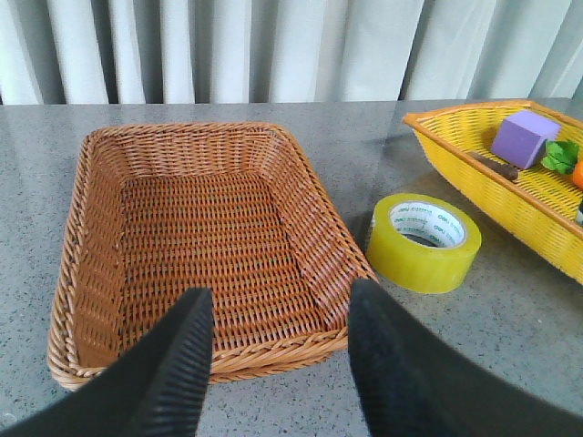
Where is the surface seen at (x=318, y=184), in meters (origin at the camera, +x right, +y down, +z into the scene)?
(0.028, -0.016, 0.466)

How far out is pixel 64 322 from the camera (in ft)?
0.976

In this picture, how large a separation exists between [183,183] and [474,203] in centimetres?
37.2

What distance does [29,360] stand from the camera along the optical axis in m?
0.344

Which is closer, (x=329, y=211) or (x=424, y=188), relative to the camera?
(x=329, y=211)

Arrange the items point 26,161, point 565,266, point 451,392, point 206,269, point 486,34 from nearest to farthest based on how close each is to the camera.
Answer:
point 451,392 → point 206,269 → point 565,266 → point 26,161 → point 486,34

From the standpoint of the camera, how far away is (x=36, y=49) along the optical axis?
0.634 metres

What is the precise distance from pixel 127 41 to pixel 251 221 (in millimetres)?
355

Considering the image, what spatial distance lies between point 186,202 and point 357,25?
419 mm

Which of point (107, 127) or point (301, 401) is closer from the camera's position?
point (301, 401)

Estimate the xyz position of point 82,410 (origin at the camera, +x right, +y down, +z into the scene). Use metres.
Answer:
(-0.029, 0.029, 0.062)

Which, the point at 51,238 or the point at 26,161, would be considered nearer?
the point at 51,238

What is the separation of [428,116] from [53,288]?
1.671 ft

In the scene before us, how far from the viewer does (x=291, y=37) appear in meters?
0.703

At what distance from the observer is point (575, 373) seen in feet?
1.341

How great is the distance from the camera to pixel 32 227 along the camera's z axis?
0.457 metres

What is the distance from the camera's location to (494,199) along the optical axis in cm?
52.9

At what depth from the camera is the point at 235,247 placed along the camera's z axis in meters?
0.455

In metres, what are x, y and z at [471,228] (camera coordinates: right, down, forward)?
(0.188, 0.029, 0.473)

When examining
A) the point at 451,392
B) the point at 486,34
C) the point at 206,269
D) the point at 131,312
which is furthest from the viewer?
the point at 486,34

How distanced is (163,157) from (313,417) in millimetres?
334

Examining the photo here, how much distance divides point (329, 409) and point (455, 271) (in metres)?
0.189

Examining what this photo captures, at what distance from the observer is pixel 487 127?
2.324 ft
